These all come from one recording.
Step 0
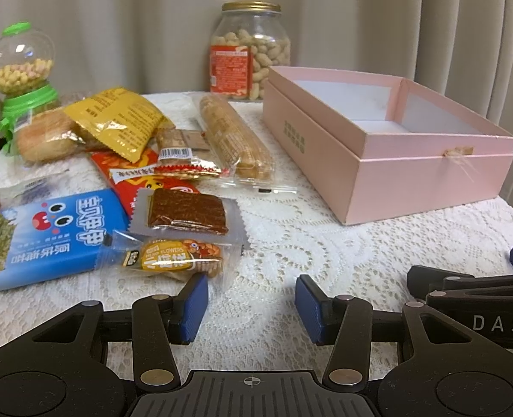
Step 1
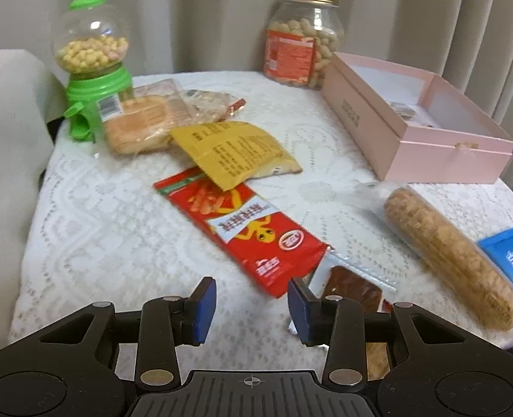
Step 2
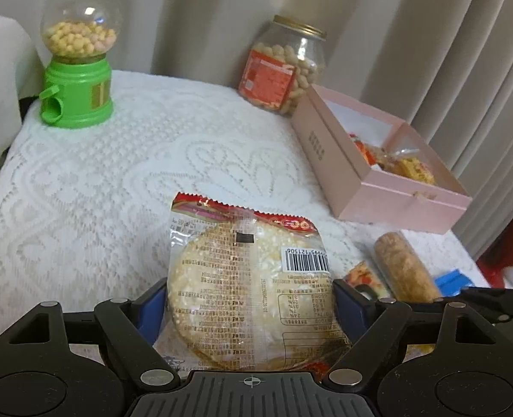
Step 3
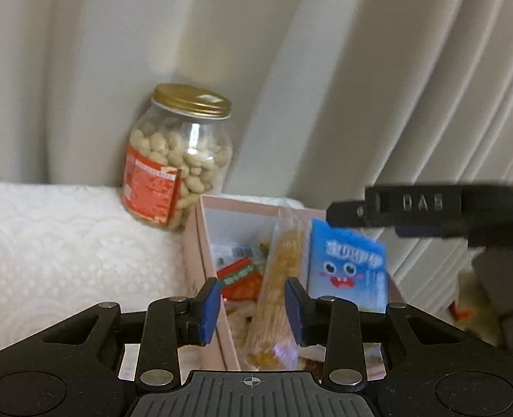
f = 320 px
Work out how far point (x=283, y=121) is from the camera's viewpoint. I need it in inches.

Approximately 16.0in

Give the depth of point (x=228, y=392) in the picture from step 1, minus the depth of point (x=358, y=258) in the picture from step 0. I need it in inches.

-5.4in

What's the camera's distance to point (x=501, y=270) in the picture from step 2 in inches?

Approximately 48.5in

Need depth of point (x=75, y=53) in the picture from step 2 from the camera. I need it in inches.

Approximately 9.2in

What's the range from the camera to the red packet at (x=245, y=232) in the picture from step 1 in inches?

Approximately 8.7in

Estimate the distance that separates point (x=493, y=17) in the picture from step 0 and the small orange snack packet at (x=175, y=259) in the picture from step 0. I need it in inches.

Approximately 24.8in

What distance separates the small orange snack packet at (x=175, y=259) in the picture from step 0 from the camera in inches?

Approximately 6.3in

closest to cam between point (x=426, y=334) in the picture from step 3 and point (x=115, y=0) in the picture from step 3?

Point (x=426, y=334) in the picture from step 3

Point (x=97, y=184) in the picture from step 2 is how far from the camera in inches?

Approximately 9.5in

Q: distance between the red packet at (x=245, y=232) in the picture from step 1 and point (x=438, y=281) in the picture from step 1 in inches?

Approximately 6.1in

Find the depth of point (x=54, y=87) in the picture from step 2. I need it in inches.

Approximately 9.5in

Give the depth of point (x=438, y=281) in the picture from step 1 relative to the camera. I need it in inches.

Approximately 8.6in

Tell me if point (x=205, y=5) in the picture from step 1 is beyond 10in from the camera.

Yes

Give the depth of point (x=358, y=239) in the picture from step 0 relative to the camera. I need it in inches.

Approximately 8.2in

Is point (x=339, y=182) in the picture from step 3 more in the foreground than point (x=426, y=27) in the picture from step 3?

No

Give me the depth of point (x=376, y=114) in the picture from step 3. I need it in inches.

Approximately 15.1in

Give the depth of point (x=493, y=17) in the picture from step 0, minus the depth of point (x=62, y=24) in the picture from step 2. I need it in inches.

6.3in

